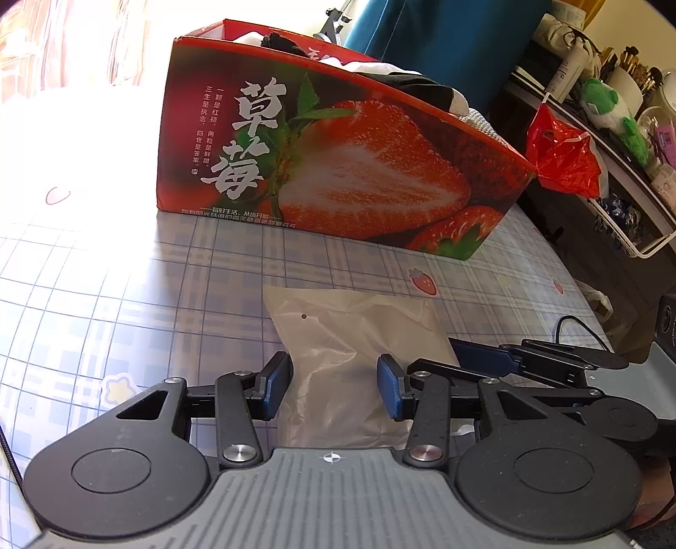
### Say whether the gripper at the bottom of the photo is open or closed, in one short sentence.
The gripper is open.

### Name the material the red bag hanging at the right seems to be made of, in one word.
Plastic

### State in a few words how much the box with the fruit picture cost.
Can't tell from the photo.

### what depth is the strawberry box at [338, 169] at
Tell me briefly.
21.1 cm, roughly.

